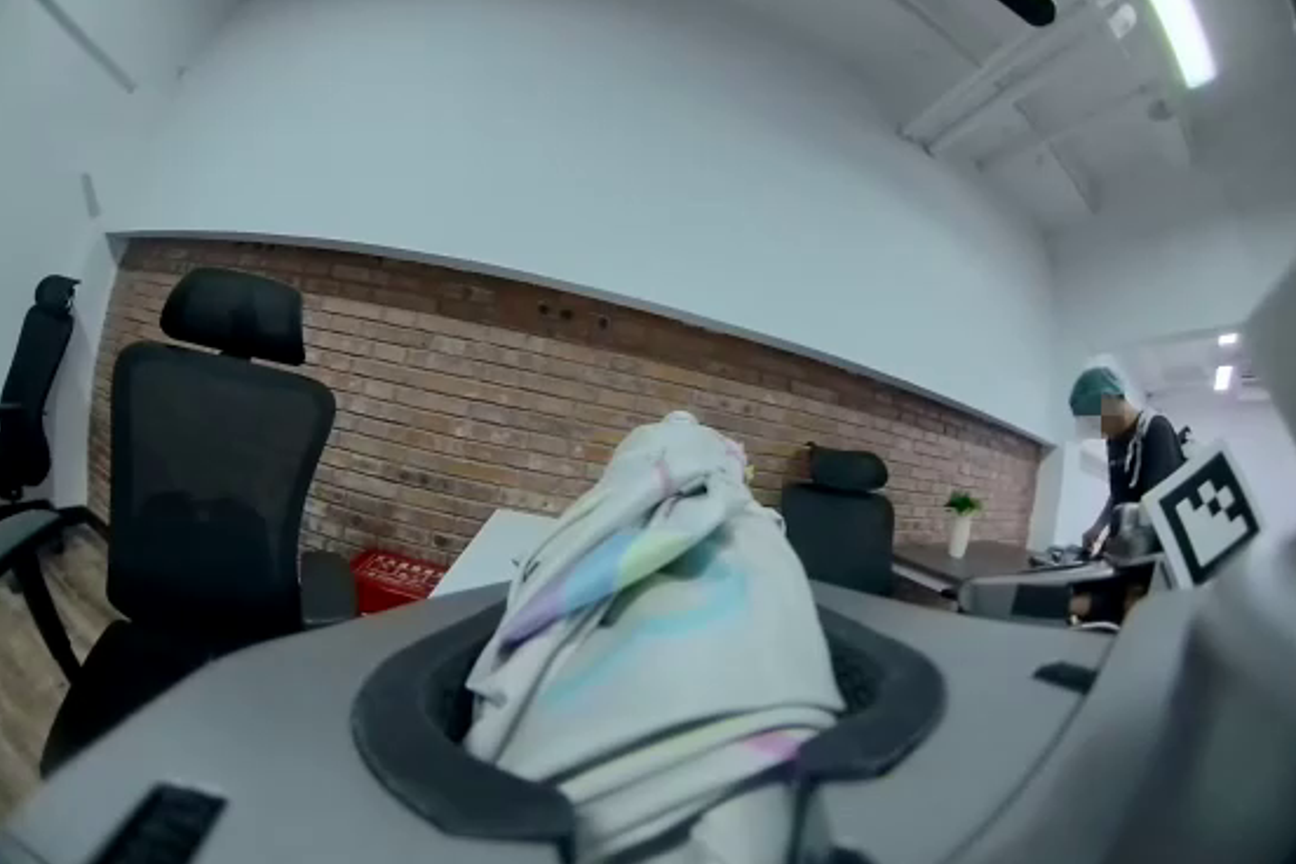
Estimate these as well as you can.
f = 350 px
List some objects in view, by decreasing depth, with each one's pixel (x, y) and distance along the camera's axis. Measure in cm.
potted green plant: [963, 505]; 118.8 cm
black office chair: [839, 524]; 109.8 cm
red plastic basket: [386, 581]; 76.7 cm

